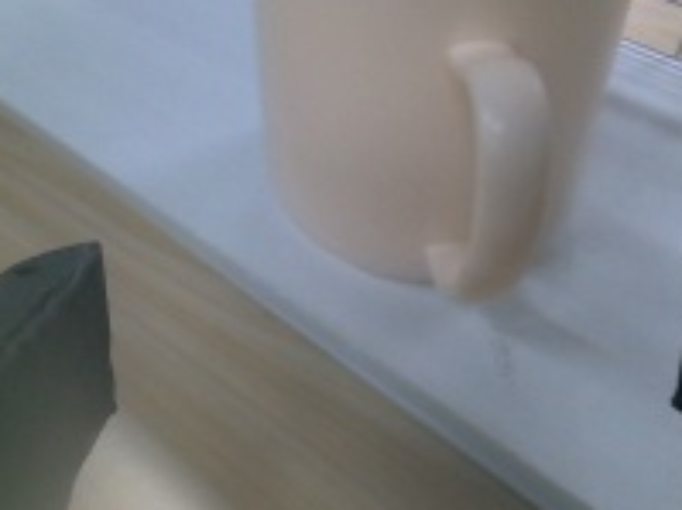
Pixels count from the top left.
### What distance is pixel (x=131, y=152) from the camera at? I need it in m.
approximately 0.220 m

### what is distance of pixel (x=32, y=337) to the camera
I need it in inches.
approximately 3.0 in

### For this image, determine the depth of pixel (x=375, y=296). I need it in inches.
approximately 7.3 in

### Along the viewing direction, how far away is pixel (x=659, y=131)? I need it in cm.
approximately 22.5 cm

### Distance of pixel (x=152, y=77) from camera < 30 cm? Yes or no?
yes

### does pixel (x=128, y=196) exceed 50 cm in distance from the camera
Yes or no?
no

